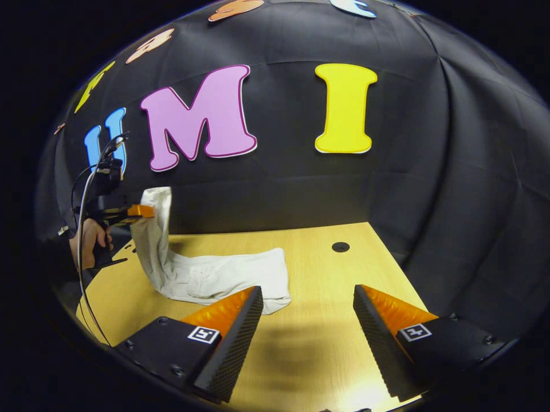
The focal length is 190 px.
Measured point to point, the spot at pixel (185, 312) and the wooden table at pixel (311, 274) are 36.3 centimeters apart.
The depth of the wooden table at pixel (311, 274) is 44.4 centimeters.
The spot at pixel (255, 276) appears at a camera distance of 43.2 centimeters.
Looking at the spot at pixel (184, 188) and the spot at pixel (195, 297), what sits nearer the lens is the spot at pixel (195, 297).
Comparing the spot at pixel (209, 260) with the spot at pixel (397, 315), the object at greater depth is the spot at pixel (209, 260).
